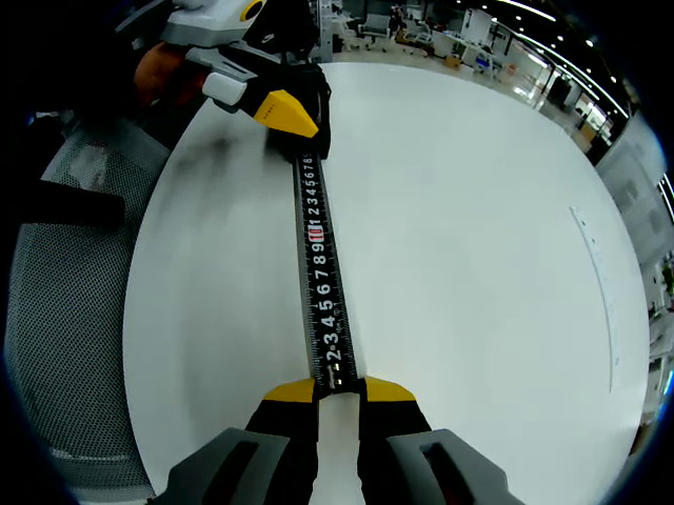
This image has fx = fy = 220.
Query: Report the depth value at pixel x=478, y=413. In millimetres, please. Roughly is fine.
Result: 114
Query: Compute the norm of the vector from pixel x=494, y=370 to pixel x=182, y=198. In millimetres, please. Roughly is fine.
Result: 321
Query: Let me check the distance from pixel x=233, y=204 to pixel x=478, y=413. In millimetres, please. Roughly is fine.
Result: 261
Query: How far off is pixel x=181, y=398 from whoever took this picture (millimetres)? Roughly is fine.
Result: 114
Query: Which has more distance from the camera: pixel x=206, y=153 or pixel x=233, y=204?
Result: pixel x=206, y=153
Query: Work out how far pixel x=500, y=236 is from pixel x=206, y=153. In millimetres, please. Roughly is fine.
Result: 331
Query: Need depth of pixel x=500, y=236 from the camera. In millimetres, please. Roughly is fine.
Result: 166
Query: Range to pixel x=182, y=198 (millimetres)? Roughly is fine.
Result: 181
